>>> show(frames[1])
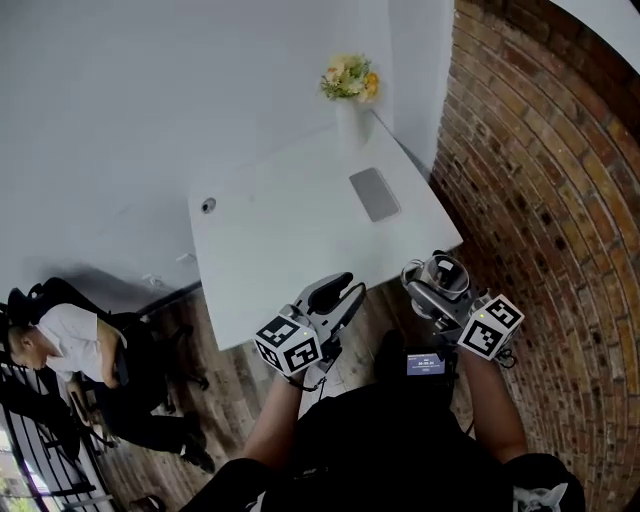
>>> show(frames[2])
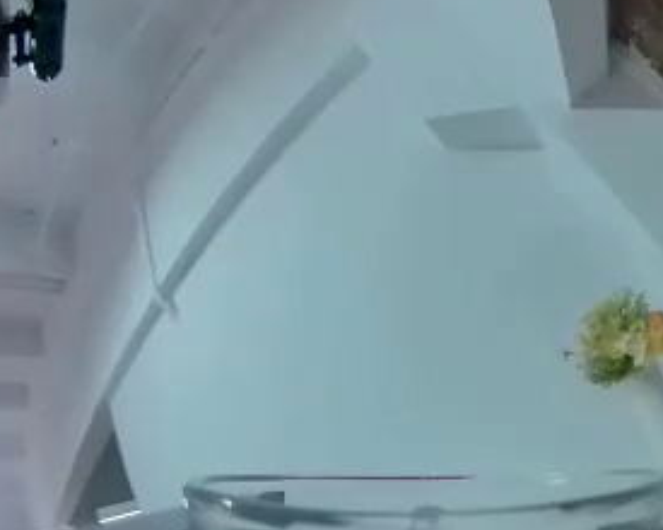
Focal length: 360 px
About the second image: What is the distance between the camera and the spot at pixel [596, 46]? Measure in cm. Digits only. 42.7
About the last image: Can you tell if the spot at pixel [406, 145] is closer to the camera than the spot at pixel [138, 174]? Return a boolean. true
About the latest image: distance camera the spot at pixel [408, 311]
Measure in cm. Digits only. 82.8
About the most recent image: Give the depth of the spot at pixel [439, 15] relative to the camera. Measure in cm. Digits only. 76.0
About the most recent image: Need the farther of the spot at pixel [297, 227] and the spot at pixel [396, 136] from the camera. spot at pixel [297, 227]
